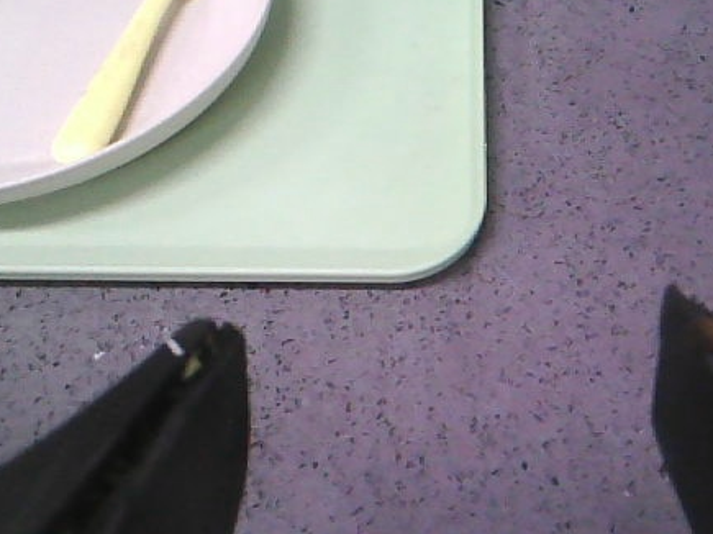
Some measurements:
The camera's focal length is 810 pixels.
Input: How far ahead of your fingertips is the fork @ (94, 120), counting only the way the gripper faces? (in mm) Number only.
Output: 220
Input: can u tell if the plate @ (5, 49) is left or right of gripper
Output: left
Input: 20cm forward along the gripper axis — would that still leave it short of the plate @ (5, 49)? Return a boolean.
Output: True
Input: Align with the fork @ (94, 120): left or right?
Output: left
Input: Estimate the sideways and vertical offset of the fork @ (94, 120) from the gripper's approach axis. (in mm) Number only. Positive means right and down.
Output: (-144, 36)
